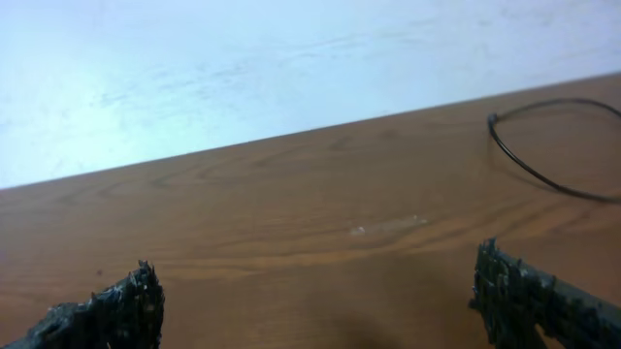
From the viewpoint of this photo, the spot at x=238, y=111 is twenty-four inches away.
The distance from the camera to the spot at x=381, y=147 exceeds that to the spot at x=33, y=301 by five inches.
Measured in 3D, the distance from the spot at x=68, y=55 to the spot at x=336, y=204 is twenty-two inches.
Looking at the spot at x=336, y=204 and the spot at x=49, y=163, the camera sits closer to the spot at x=336, y=204.
